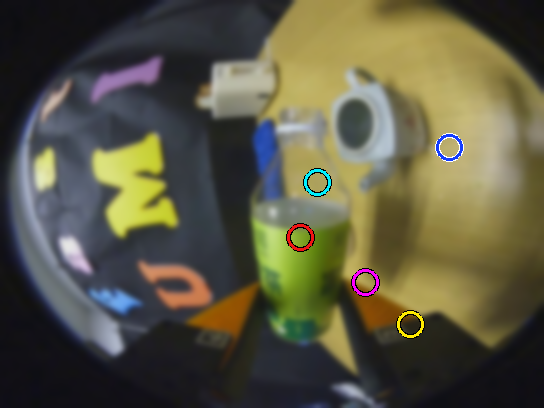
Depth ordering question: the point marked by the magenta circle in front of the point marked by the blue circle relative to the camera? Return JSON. {"result": false}
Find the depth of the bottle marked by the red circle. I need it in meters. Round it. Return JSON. {"result_m": 0.09}
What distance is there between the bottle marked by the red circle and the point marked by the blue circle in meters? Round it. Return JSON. {"result_m": 0.13}
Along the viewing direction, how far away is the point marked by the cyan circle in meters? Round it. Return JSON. {"result_m": 0.09}
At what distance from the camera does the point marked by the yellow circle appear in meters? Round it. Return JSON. {"result_m": 0.06}
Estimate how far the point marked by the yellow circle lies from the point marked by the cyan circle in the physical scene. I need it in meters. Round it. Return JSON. {"result_m": 0.10}
